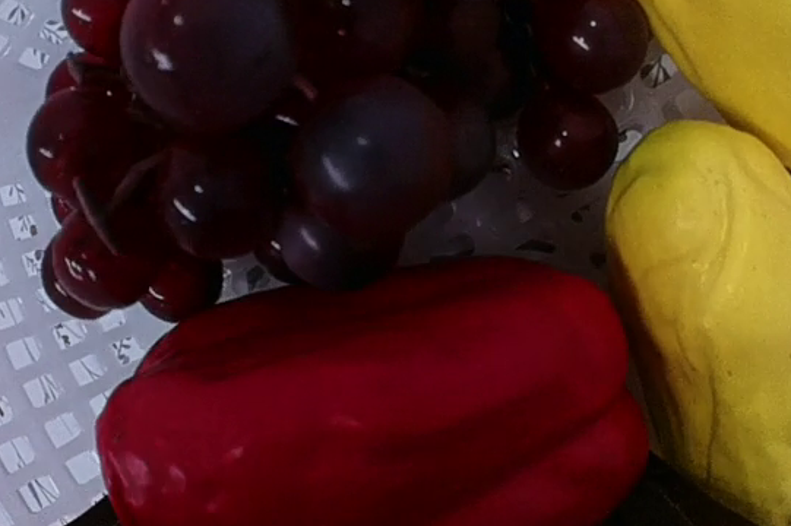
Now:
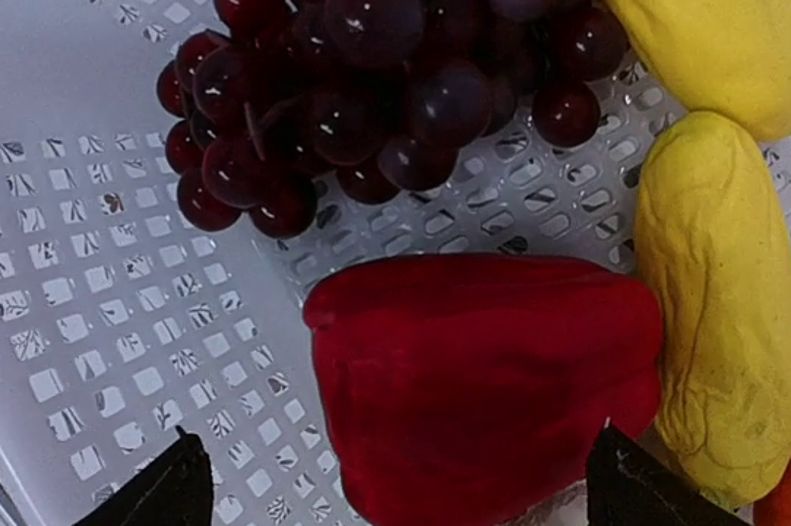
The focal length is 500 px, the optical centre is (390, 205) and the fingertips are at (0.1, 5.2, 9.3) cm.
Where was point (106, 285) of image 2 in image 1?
out of view
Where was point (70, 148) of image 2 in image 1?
out of view
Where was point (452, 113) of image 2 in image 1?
[375, 174]
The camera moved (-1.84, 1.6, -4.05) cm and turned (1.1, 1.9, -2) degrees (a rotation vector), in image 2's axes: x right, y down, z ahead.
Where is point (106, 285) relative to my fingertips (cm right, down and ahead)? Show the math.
In image 1: out of view, so can't triangulate
Depth by eye ≈ 11.7 cm
Right of the camera ≈ -7.6 cm
Down from the camera ≈ 2.1 cm
From the fingertips = (right, down, depth) - fingertips = (-7.6, 2.1, 11.7) - (0.1, 5.2, 9.3) = (-7.7, -3.1, 2.4) cm
Between the fingers? no
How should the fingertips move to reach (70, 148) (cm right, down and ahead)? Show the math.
In image 1: out of view, so can't triangulate
Depth by eye ≈ 12.4 cm
Right of the camera ≈ -9.3 cm
Down from the camera ≈ -1.7 cm
From the fingertips = (right, down, depth) - fingertips = (-9.3, -1.7, 12.4) - (0.1, 5.2, 9.3) = (-9.4, -6.9, 3.1) cm
Between the fingers? no
